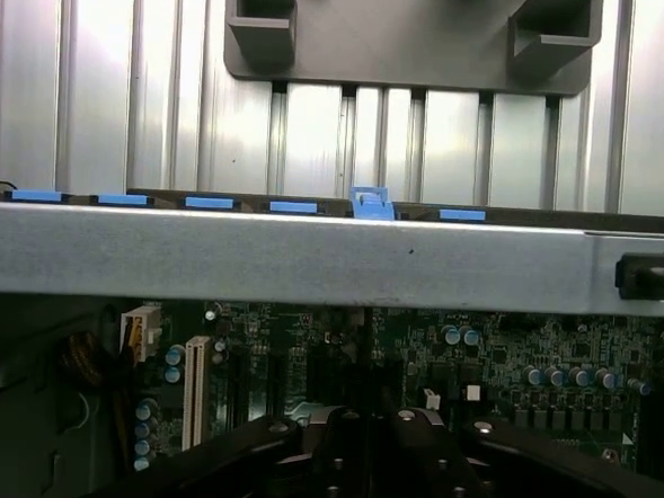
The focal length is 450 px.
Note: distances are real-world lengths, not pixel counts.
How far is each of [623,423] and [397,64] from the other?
0.775 ft

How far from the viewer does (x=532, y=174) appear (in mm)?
255

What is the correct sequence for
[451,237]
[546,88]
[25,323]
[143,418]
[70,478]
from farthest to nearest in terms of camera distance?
[546,88] > [143,418] > [70,478] > [25,323] > [451,237]

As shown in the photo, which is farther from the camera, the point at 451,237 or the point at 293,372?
the point at 293,372

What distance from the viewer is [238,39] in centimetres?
22.4

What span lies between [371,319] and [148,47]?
198 millimetres

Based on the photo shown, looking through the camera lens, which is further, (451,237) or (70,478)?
(70,478)

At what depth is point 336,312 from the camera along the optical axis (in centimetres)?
23.6

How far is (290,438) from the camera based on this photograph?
9.9 cm

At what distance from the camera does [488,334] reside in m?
0.237

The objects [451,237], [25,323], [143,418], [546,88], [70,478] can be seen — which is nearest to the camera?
[451,237]

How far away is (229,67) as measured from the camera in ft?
0.818

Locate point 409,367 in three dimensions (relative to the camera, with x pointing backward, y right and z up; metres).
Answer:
(-0.237, 0.042, -0.064)

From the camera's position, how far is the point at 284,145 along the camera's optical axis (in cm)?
25.5

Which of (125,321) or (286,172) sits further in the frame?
(286,172)

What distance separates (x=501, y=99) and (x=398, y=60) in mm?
64

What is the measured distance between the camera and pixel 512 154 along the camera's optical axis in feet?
0.837

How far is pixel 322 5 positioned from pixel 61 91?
0.511 feet

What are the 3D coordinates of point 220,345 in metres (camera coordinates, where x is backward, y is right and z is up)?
(-0.226, -0.057, -0.049)

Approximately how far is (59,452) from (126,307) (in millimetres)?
72

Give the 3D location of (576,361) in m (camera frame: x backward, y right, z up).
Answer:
(-0.238, 0.134, -0.061)

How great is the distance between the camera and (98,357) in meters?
0.172

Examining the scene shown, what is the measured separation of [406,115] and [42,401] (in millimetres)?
221
